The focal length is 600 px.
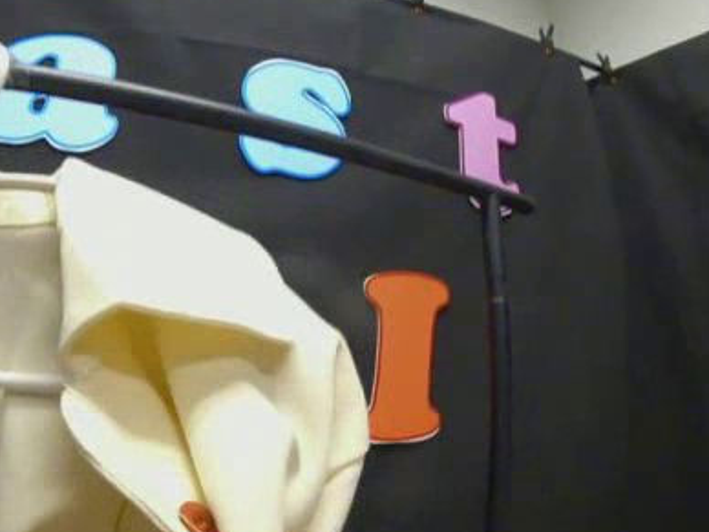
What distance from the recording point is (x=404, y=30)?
120.2cm

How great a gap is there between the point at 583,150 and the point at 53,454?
1434mm

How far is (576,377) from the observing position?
46.14 inches

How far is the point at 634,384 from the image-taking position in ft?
4.189

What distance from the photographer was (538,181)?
1.256 metres

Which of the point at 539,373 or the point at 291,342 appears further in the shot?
the point at 539,373

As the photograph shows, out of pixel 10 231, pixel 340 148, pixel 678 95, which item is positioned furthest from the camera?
pixel 678 95

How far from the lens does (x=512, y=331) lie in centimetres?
111.0

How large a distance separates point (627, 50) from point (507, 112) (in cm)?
112.9

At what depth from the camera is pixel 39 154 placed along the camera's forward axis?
80.8 centimetres

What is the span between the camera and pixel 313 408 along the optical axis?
186 mm

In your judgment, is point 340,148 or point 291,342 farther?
point 340,148

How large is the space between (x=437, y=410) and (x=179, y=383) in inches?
34.51

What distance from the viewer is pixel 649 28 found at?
1854 millimetres

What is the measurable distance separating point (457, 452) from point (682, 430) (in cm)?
61.1

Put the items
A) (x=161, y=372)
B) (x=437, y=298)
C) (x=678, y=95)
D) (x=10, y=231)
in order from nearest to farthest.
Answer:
(x=161, y=372)
(x=10, y=231)
(x=437, y=298)
(x=678, y=95)

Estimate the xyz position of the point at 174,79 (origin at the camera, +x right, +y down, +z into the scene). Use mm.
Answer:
(-299, -371, 933)

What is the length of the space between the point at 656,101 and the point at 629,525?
1.206 m

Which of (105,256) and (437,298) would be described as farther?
(437,298)

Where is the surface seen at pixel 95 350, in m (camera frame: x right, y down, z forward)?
(-0.081, 0.030, 0.170)

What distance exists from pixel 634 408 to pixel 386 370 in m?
0.716

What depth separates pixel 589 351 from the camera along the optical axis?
1.211 metres

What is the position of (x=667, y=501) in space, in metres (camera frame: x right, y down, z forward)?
(0.759, 0.593, 1.124)
